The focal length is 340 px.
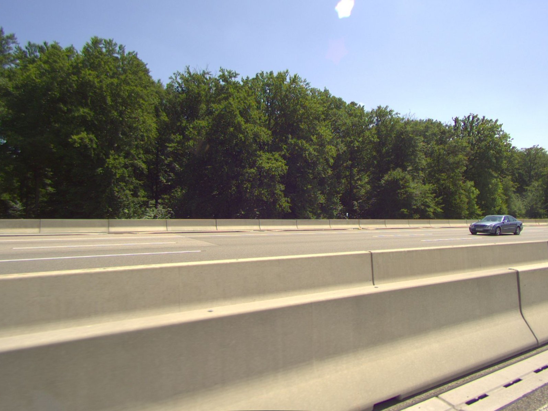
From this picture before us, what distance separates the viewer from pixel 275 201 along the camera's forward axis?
43575 mm

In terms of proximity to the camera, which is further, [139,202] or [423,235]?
[139,202]

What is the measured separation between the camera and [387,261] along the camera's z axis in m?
5.46

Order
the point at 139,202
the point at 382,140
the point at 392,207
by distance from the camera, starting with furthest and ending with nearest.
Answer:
the point at 382,140
the point at 392,207
the point at 139,202

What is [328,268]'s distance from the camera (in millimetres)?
4807

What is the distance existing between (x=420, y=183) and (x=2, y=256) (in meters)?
73.1

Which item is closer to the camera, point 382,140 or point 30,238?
point 30,238

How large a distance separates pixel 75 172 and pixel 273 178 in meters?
23.9

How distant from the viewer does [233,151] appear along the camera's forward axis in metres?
50.1

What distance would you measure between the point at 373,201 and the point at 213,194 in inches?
1235

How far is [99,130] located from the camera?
1673 inches

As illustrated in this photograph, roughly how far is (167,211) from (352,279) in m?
49.8

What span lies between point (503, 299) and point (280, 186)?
134 ft

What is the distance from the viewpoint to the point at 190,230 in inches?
891

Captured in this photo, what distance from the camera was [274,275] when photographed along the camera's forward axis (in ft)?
14.3

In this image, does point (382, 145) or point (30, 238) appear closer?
point (30, 238)

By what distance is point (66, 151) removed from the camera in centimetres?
3805

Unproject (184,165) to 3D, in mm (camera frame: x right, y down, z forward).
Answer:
(-12442, -5297, 46587)

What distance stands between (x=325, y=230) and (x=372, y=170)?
49.7 metres

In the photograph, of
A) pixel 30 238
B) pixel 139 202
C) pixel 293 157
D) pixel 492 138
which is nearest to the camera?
pixel 30 238

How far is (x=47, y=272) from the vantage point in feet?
24.9

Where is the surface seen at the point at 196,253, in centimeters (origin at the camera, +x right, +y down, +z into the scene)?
(-264, 156, 1143)

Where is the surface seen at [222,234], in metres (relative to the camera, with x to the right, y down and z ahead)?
(-3.12, 1.69, 20.26)
